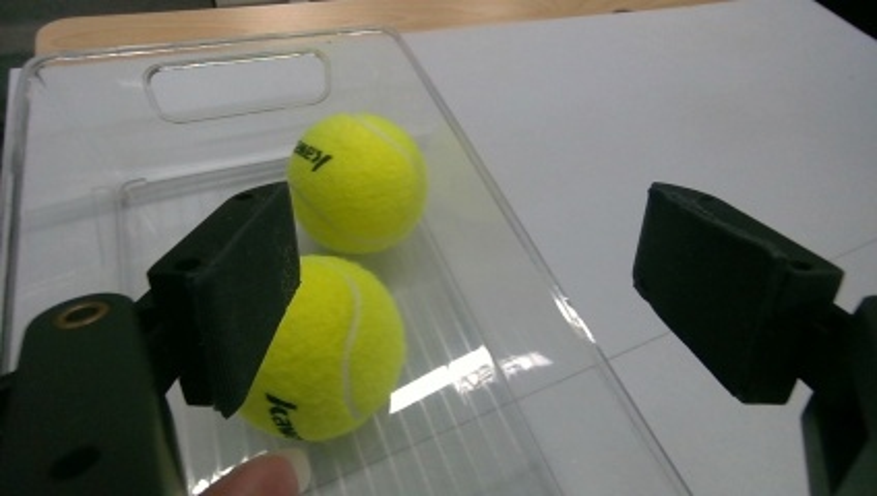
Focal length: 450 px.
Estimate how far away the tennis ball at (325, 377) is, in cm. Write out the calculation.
True span: about 5.9 cm
Endpoints: (301, 438), (367, 274)
Span in the image = sqrt((367 - 301)^2 + (438 - 274)^2) = 177 px
Depth = focal length * true span / span in the image = 450 * 5.9 / 177 = 15.0 cm
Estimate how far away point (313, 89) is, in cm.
31.2
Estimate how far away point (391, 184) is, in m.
0.191
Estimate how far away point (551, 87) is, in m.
0.358
